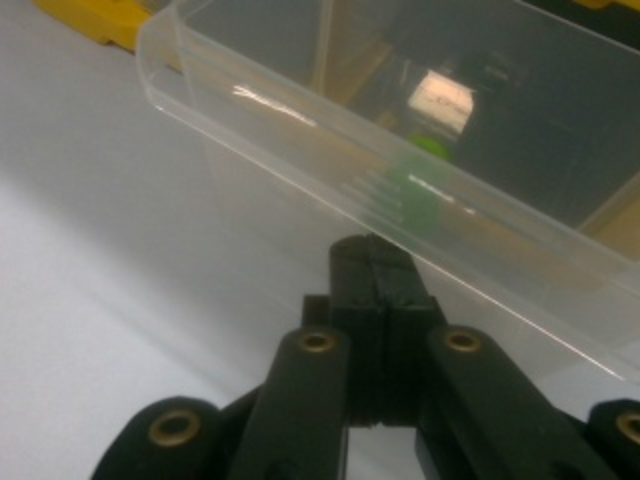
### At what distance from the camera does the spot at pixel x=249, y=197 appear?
That's 14.3 centimetres.

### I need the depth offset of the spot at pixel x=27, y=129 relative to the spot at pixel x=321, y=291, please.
Estimated 2.9 centimetres.

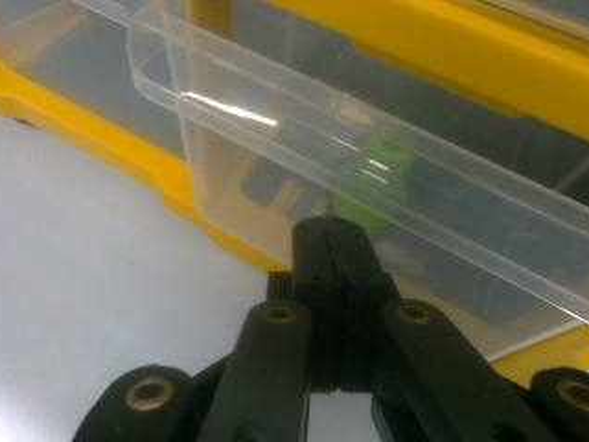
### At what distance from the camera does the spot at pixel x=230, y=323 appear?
That's 15.6 centimetres.

